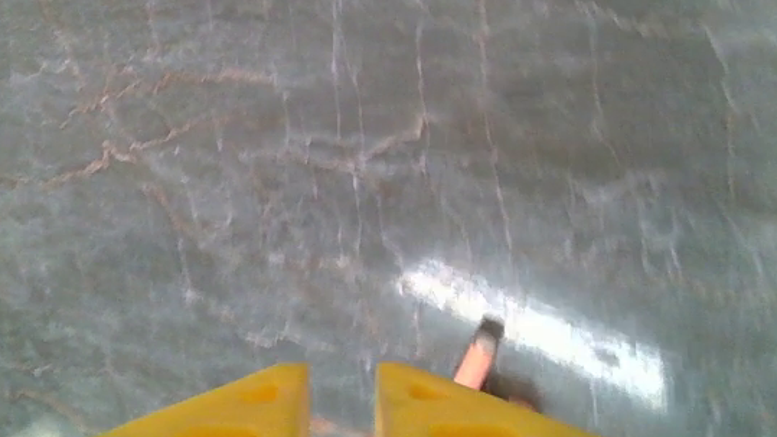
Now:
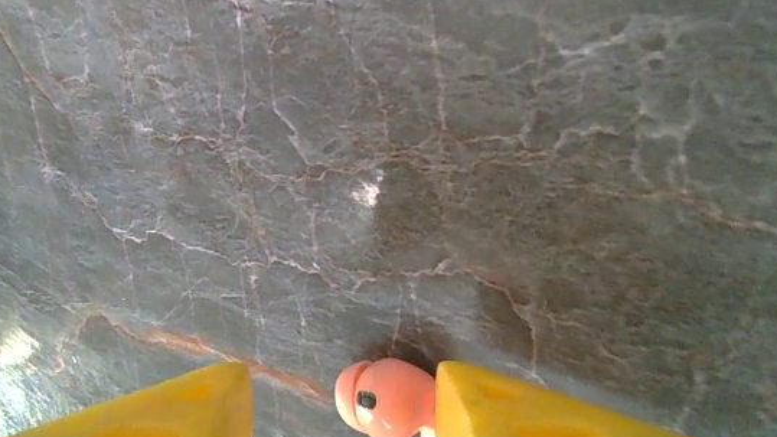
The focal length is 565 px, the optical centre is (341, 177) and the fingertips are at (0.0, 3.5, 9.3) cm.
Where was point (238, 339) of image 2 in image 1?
[355, 417]
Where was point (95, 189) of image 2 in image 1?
[232, 307]
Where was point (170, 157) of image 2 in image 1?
[299, 280]
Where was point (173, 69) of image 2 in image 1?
[302, 217]
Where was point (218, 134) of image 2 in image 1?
[338, 261]
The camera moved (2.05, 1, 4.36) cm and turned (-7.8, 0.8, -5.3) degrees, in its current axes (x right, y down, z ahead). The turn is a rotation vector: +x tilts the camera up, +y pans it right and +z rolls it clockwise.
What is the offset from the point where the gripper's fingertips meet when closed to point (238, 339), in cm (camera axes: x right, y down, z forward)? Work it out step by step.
Match in image 1: (355, 417)
Lens distortion: small
Corrected for the turn = (355, 417) rotated by (7.8, -0.8, 5.3) degrees = (329, 331)
Parallax in x = 329 - 238 = 91 px
Pixels from centre = 329 - 341 = -12 px
Depth = (focal length × move right - pixels from centre × move ahead) / parallax = (565 × 2.05 - (-12) × 4.36) / 91 = (1158.25 - (-52.32)) / 91 = 1210.57 / 91 = 13.3 cm
Right of the camera = (x - centre x) × depth / focal length = (238 - 341) × 13.3 / 565 = -2.4 cm
Down from the camera = (y - centre y) × depth / focal length = (339 - 177) × 13.3 / 565 = 3.8 cm
From the fingertips = (right, down, depth) - fingertips = (-2.4, 3.8, 13.3) - (0.0, 3.5, 9.3) = (-2.4, 0.3, 4.0) cm
Would closing now pinch that exact spot? no
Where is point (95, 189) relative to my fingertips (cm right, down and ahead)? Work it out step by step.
Match in image 1: (232, 307)
Lens distortion: small
Corrected for the turn = (232, 307) rotated by (7.8, -0.8, 5.3) degrees = (218, 218)
Parallax in x = 218 - 95 = 123 px
Pixels from centre = 218 - 341 = -123 px
Depth = (focal length × move right - pixels from centre × move ahead) / parallax = (565 × 2.05 - (-123) × 4.36) / 123 = (1158.25 - (-536.28)) / 123 = 1694.53 / 123 = 13.8 cm
Right of the camera = (x - centre x) × depth / focal length = (95 - 341) × 13.8 / 565 = -6.0 cm
Down from the camera = (y - centre y) × depth / focal length = (189 - 177) × 13.8 / 565 = 0.3 cm
From the fingertips = (right, down, depth) - fingertips = (-6.0, 0.3, 13.8) - (0.0, 3.5, 9.3) = (-6.0, -3.2, 4.5) cm
Would closing now pinch that exact spot? no
